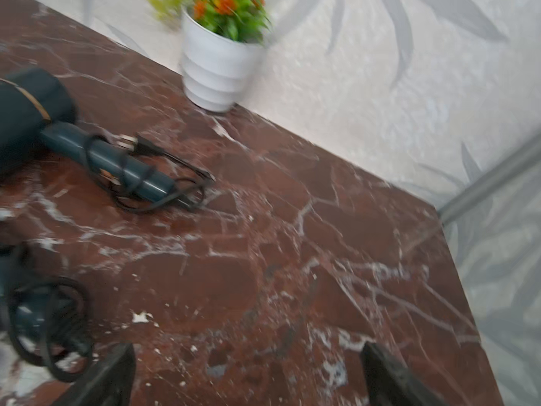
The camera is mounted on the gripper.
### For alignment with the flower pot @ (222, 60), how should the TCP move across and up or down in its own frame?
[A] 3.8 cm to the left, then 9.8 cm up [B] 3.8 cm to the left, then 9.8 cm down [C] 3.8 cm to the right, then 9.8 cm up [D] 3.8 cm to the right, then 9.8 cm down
[A]

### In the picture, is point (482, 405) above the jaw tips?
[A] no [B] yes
[A]

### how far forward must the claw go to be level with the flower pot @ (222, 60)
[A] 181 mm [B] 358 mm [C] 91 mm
[B]

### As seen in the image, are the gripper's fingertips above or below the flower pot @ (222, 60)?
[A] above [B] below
[B]

